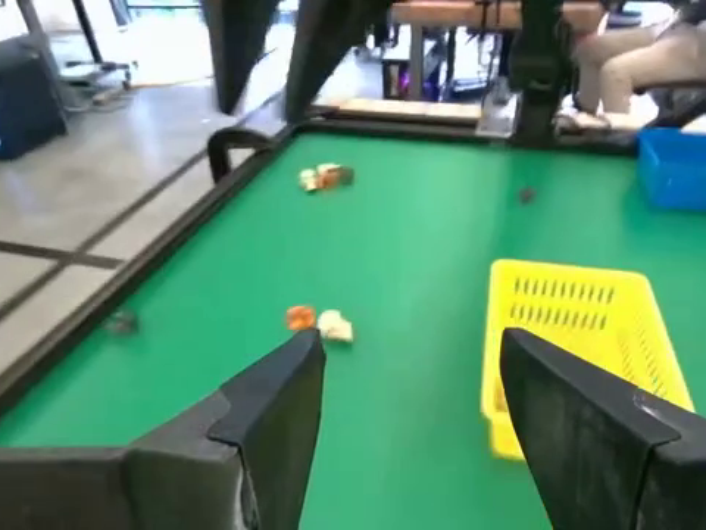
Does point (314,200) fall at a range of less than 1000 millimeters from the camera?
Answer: yes
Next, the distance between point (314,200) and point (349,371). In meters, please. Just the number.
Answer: 0.27
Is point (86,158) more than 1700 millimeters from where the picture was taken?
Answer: yes
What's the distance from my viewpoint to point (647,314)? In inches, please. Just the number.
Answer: 13
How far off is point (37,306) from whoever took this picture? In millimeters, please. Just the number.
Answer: 1648
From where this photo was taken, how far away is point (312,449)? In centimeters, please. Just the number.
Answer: 9
